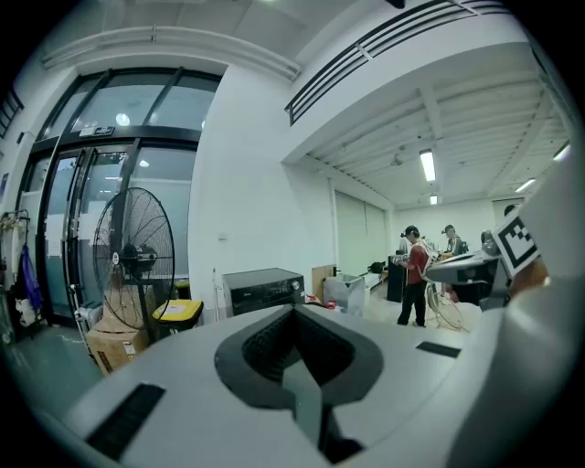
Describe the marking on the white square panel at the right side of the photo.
It has a blocky black-and-white pattern like a fiducial marker.
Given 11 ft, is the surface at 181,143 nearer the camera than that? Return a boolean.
true
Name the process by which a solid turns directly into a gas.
The process is called sublimation.
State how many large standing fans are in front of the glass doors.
There is one large standing fan.
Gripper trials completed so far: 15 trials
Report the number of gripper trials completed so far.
15 trials have been completed so far.
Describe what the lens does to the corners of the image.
They are darkened to black.
